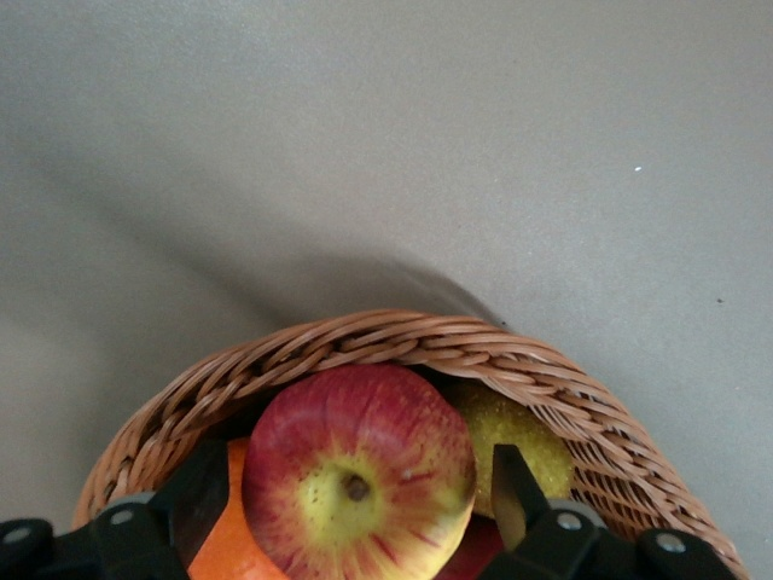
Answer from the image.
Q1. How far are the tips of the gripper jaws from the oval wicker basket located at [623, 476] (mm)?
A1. 107

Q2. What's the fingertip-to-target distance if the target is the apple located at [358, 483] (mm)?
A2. 31

